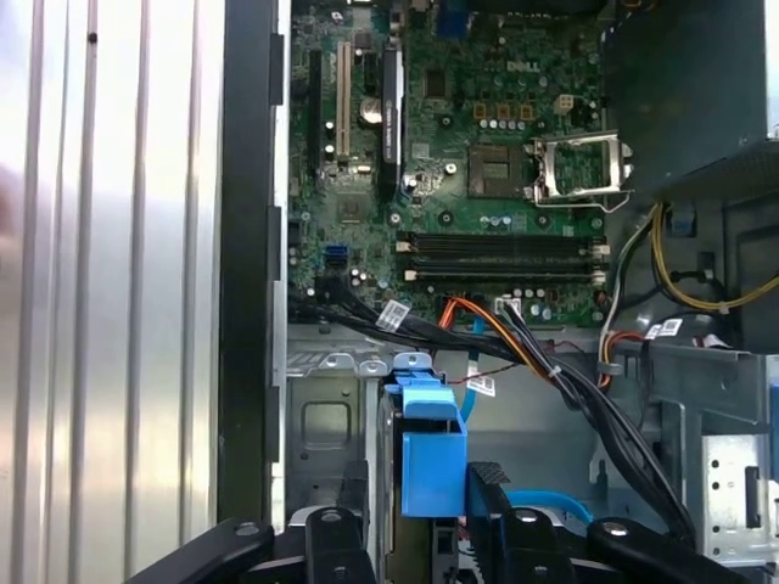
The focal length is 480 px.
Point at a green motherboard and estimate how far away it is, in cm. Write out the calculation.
Pixel: (493, 84)
Edge pixels: (440, 308), (454, 27)
Span in the image = sqrt((454 - 440)**2 + (308 - 27)**2) = 281 px
True span ~ 21.6 cm
Distance from the camera = focal length * true span / span in the image = 480 * 21.6 / 281 = 36.9 cm
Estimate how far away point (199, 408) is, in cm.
36.3
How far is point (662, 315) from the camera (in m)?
0.381
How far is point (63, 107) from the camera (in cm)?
36.7
